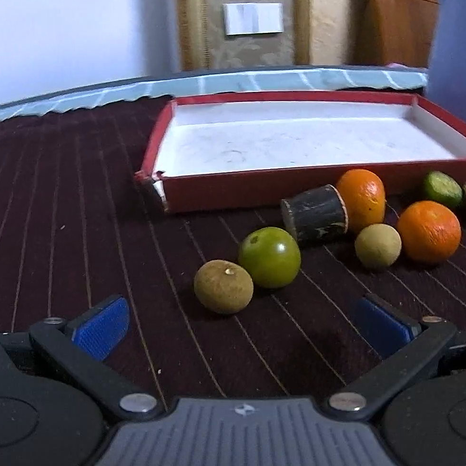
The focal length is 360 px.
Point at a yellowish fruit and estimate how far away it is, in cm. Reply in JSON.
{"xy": [378, 244], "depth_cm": 19.8}
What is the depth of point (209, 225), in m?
0.248
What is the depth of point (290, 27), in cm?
94.9
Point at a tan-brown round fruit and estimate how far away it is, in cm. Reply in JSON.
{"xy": [222, 283], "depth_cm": 17.3}
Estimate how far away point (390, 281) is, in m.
0.194
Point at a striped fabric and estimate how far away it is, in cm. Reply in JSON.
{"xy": [28, 220], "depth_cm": 25.7}
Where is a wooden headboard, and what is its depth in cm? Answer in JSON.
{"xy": [396, 27], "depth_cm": 102.1}
